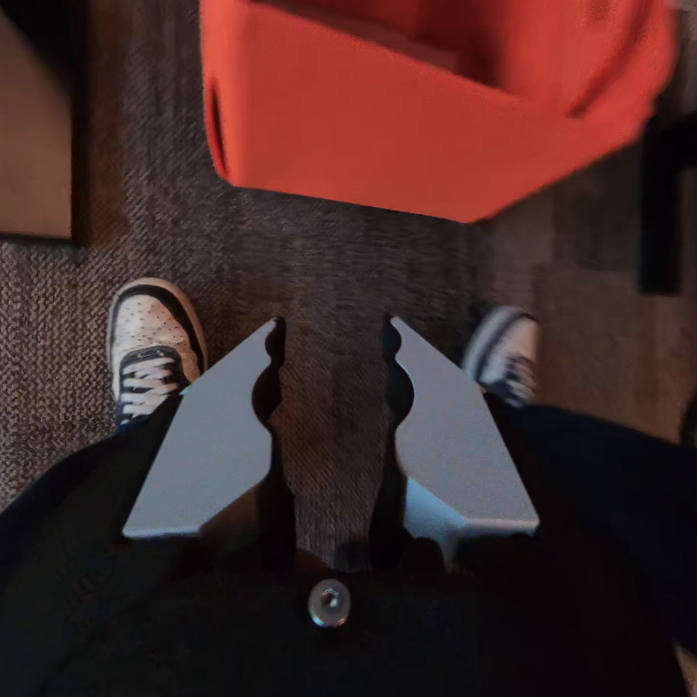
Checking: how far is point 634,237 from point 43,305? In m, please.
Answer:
0.999
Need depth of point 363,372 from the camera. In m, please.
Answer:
0.551
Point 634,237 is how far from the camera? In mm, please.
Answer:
734
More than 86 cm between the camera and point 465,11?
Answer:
no
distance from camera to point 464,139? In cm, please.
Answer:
37.1
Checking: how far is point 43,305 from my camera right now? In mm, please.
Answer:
417
